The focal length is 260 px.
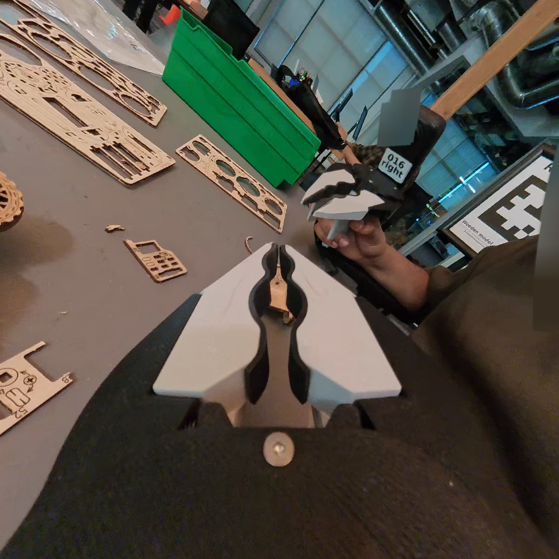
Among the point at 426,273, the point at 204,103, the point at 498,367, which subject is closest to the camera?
the point at 498,367

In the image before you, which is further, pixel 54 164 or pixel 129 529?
pixel 54 164

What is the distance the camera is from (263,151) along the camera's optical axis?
0.46 metres

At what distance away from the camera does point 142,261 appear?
176 mm

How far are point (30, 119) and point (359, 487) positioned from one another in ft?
0.94

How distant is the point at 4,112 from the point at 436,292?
542mm

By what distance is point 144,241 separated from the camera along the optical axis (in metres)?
0.19

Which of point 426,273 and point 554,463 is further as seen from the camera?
point 426,273

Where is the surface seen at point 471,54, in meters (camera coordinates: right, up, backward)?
(2.336, 2.750, -3.020)

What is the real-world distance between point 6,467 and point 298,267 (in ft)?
0.41

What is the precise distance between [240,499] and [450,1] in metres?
5.78

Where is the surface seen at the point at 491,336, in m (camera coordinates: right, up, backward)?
(0.207, -0.054, -0.251)

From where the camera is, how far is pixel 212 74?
408 mm

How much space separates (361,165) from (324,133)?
1.40 metres

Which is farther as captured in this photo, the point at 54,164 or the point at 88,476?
the point at 54,164

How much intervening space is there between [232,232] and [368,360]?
23.8 cm

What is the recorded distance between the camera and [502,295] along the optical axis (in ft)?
0.91

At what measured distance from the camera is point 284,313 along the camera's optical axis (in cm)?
24.2

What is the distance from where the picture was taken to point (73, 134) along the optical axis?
204 millimetres

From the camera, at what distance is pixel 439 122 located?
0.854 ft

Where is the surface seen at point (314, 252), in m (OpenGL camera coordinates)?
(0.057, 0.046, -0.415)

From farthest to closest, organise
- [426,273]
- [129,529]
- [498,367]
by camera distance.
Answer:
1. [426,273]
2. [498,367]
3. [129,529]

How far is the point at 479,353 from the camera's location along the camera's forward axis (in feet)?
0.81
